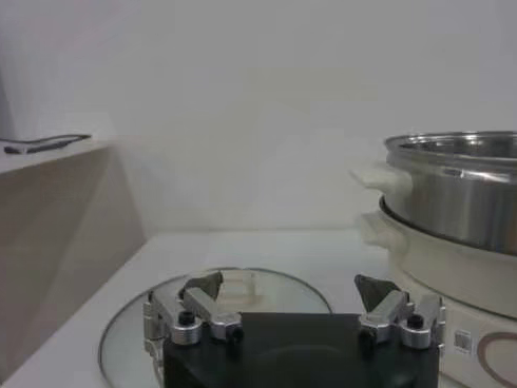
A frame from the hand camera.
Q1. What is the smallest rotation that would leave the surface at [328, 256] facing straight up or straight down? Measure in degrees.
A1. 0

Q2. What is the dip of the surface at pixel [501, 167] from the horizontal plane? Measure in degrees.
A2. 83

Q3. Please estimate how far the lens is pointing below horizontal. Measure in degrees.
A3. 17

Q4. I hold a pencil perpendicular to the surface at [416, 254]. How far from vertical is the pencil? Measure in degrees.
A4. 85

